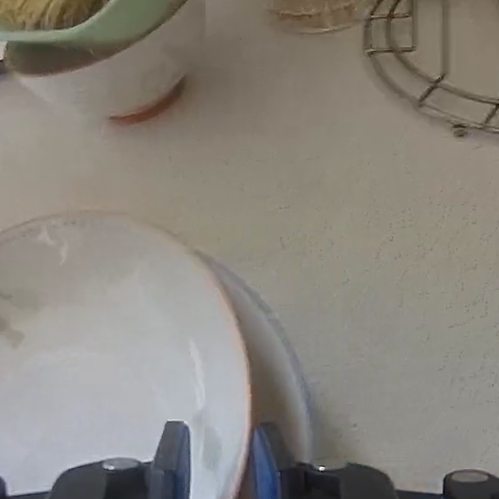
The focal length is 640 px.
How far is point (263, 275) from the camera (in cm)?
27.0
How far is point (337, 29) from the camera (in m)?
0.351
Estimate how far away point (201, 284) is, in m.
0.167
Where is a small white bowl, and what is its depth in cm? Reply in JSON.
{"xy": [129, 85], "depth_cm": 31.5}
